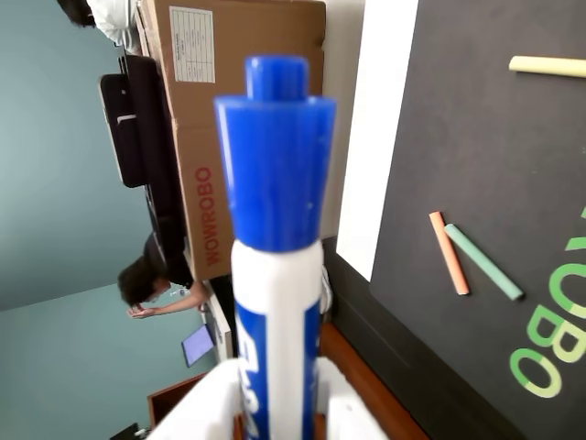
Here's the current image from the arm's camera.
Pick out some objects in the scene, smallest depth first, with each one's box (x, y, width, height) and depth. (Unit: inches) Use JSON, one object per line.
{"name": "yellow chalk stick", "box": [509, 56, 77, 22], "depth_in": 8.1}
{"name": "green chalk stick", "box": [444, 224, 80, 76], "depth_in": 10.6}
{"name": "orange chalk stick", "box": [429, 212, 40, 83], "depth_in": 11.6}
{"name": "brown cardboard box", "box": [137, 0, 189, 280], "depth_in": 14.9}
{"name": "laptop", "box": [181, 325, 33, 43], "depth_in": 74.9}

